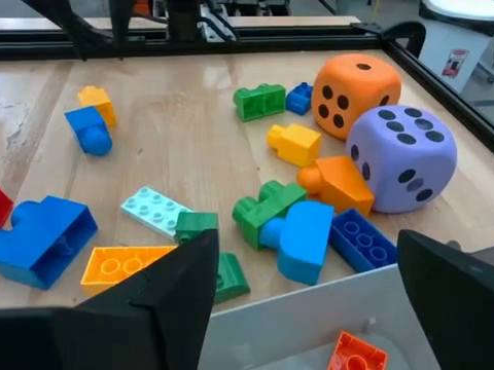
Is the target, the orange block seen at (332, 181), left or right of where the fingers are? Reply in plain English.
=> It's right for the orange block seen at (332, 181).
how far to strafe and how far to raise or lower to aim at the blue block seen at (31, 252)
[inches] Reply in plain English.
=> That's 7 in to the left and 3 in down.
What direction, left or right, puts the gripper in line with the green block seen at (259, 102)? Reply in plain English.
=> Left, no doubt.
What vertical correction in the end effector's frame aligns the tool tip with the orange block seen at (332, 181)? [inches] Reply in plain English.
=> The up/down move of the end effector in its own frame that lines it up with the orange block seen at (332, 181) is 2 in down.
